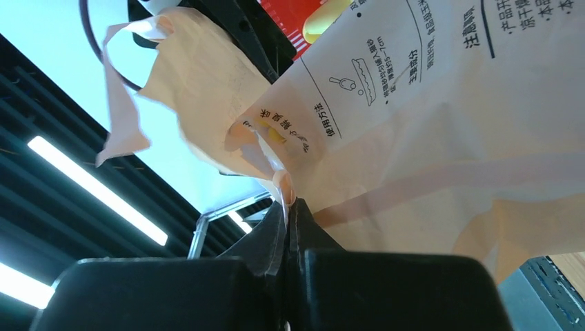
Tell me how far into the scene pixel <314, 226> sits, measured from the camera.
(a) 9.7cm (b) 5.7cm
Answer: (a) 9.7cm
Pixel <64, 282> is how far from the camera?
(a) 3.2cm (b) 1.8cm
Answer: (a) 3.2cm
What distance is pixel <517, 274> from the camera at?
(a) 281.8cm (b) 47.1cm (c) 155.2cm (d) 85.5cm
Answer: (b) 47.1cm
